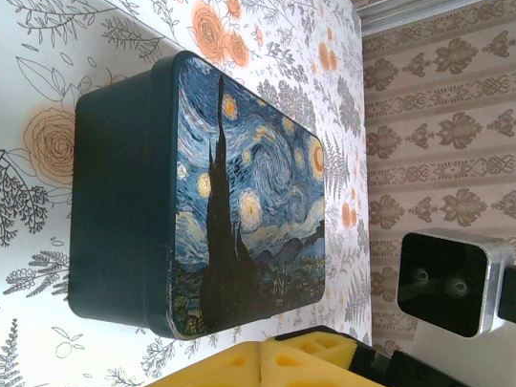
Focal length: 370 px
> Pick the farther one: the blue-and-yellow starry-night painting or the starry box.
[a] the blue-and-yellow starry-night painting
[b] the starry box
a
